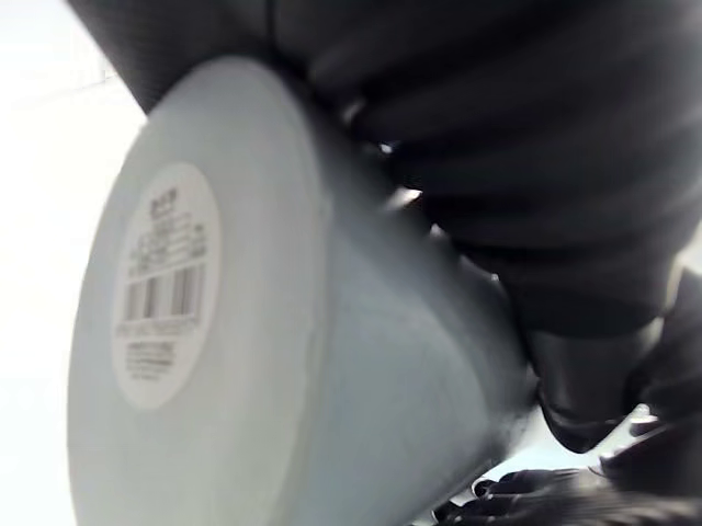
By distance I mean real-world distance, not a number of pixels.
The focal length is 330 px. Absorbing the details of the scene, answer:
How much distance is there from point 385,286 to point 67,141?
0.767 metres

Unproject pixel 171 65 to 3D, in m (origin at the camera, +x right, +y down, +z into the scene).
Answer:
(-0.037, -0.041, 0.065)

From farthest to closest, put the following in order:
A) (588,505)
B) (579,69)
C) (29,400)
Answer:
(29,400)
(588,505)
(579,69)

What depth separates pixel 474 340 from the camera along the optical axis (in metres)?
0.069

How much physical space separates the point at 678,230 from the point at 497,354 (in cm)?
3.9

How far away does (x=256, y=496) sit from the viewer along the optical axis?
49mm

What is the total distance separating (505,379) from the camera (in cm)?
7.7

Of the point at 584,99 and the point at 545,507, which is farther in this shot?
the point at 545,507

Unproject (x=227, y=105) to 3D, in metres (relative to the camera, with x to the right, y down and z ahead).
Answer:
(-0.024, -0.030, 0.059)

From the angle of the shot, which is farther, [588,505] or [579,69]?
[588,505]

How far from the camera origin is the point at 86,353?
0.093 m

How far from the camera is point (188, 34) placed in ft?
0.198

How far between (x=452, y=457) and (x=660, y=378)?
4.7 cm

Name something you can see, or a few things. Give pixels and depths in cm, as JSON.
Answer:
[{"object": "cup", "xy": [275, 363], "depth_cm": 4.9}]

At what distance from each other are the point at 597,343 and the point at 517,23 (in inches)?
2.36

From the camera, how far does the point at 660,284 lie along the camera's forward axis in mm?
61

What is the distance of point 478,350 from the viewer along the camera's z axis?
7.0 cm

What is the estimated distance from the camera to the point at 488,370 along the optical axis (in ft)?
0.239
